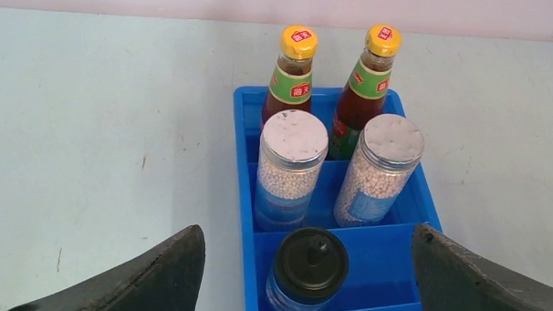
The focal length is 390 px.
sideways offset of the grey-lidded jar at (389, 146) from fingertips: 7.0 cm right
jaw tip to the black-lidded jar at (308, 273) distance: 17.6 cm
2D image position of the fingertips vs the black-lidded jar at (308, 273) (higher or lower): higher
